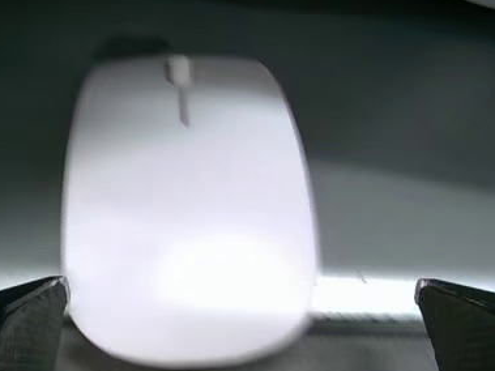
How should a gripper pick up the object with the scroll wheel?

Gently, by its two long sides

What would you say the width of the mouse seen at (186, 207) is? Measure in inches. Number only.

2.1

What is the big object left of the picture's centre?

A white computer mouse

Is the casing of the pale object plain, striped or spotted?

Plain

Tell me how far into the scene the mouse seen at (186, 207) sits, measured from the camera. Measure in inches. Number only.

4.2

